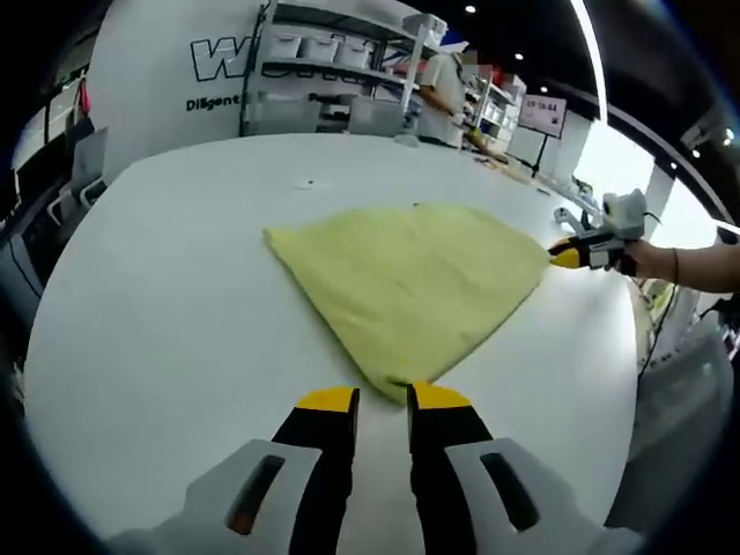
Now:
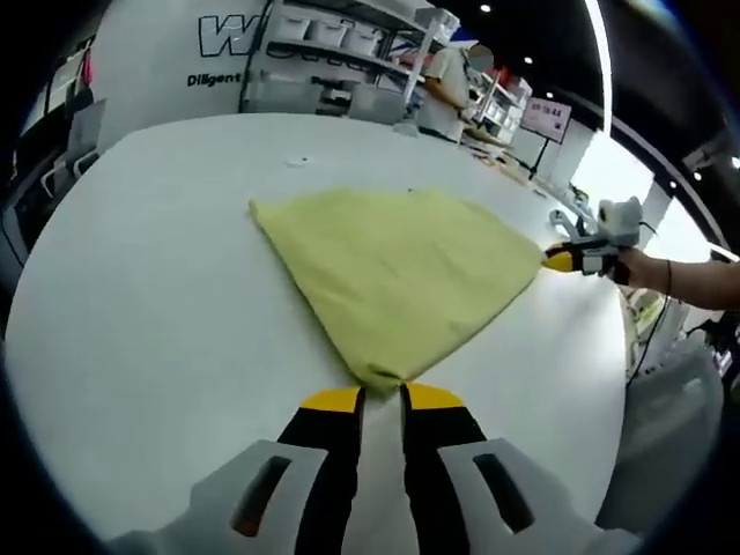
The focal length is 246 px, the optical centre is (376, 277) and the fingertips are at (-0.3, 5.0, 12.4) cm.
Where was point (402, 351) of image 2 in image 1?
[415, 362]
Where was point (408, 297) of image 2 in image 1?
[420, 312]
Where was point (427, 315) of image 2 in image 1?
[438, 327]
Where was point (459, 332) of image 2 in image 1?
[468, 340]
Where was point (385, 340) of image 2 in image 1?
[400, 354]
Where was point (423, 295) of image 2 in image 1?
[434, 308]
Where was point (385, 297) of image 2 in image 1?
[399, 314]
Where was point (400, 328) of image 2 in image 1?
[414, 342]
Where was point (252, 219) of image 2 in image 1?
[267, 247]
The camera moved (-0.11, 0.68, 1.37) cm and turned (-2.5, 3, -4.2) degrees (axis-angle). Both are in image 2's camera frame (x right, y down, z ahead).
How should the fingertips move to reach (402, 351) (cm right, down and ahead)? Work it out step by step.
In image 1: (415, 362)
Lens distortion: small
With the camera's turn undone = (415, 362) rotated by (2.5, -3, 4.2) degrees = (396, 352)
Disparity in x = 396 − 402 = -6 px, too small to triangulate
Depth ≈ 14.6 cm
Right of the camera ≈ 1.6 cm
Down from the camera ≈ 4.6 cm
From the fingertips = (right, down, depth) − fingertips = (1.6, 4.6, 14.6) − (-0.3, 5.0, 12.4) = (1.9, -0.4, 2.2) cm
Is that point where the fingertips would close? no
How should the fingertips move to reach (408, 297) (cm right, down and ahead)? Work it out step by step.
In image 1: (420, 312)
Lens distortion: small
With the camera's turn undone = (420, 312) rotated by (2.5, -3, 4.2) degrees = (404, 304)
Disparity in y = 304 − 297 = 7 px, too small to triangulate
Depth ≈ 18.3 cm
Right of the camera = (x − centre x) × depth / focal length = (408 − 376) × 18.3 / 246 = 2.4 cm
Down from the camera = (y − centre y) × depth / focal length = (297 − 277) × 18.3 / 246 = 1.5 cm
From the fingertips = (right, down, depth) − fingertips = (2.4, 1.5, 18.3) − (-0.3, 5.0, 12.4) = (2.7, -3.5, 5.9) cm
Is that point where the fingertips would close? no
